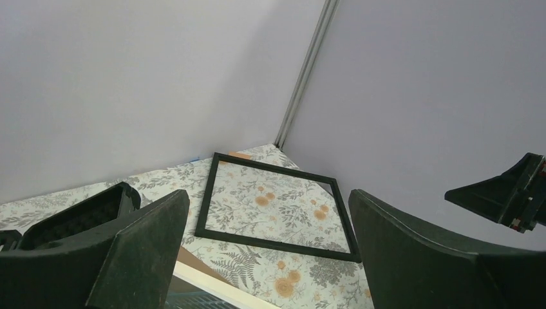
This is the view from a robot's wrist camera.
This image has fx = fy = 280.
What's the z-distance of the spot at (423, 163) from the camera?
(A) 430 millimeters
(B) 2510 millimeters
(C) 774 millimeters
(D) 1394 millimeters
(C) 774 millimeters
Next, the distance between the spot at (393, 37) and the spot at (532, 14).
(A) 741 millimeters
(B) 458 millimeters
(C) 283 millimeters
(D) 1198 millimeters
(C) 283 millimeters
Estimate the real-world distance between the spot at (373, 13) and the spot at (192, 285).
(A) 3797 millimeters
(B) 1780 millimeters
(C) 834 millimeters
(C) 834 millimeters
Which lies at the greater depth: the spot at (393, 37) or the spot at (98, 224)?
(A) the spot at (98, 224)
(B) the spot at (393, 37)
(B) the spot at (393, 37)
